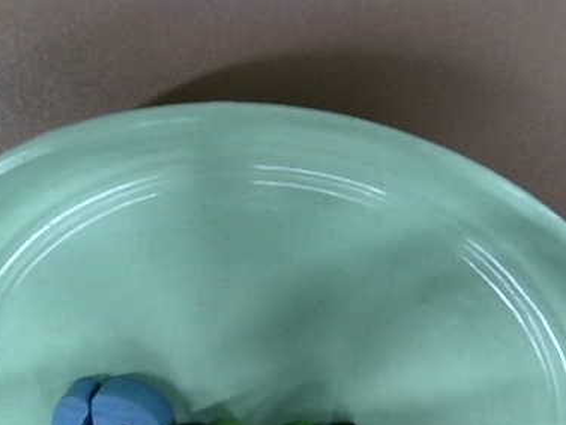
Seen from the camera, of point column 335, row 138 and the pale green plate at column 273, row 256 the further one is the pale green plate at column 273, row 256.
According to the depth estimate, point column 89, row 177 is 5 inches from the camera.
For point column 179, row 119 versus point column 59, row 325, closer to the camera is point column 179, row 119.
